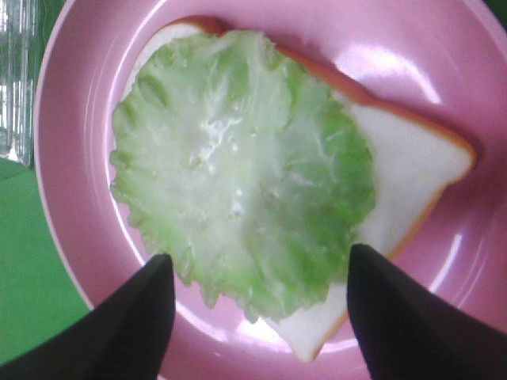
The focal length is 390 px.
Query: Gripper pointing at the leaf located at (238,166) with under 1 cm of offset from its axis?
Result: Nope
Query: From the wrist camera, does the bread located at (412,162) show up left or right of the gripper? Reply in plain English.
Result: To center on the bread located at (412,162), the arm must translate right.
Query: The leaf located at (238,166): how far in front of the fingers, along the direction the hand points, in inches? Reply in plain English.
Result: Only counting the approach direction, the leaf located at (238,166) is forward of the fingertip plane by 1.7 in.
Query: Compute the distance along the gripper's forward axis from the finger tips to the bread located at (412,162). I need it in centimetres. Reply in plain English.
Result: The approach-axis offset between the TCP and the bread located at (412,162) is 2.1 cm.
